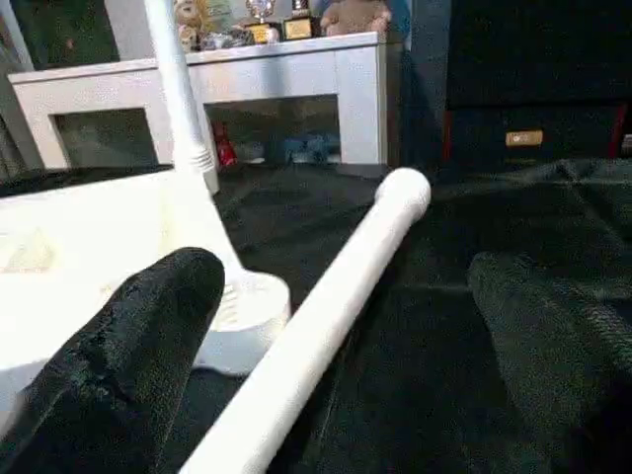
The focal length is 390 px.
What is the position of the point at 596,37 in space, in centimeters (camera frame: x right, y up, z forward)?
(42.1, 30.2, 57.3)

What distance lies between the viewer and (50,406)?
0.177 ft

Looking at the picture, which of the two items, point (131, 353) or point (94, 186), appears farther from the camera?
point (94, 186)

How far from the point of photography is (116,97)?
80.3 cm

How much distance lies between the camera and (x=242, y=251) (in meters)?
0.38

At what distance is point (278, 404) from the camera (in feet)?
0.56

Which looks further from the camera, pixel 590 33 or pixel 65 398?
pixel 590 33

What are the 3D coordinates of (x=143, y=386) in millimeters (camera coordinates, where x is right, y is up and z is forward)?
(-29, -25, 69)

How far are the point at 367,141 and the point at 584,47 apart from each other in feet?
1.14

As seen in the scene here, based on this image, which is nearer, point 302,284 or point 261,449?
point 261,449

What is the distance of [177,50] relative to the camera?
0.49 metres

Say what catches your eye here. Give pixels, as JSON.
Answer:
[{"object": "loose leg", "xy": [326, 307]}]

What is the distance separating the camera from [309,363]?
0.19 meters

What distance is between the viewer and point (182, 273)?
85 millimetres

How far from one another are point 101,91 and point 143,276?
2.904 ft

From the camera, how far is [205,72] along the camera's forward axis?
2.356ft

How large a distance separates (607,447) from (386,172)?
1.760 feet

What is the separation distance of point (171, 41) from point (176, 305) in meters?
0.50
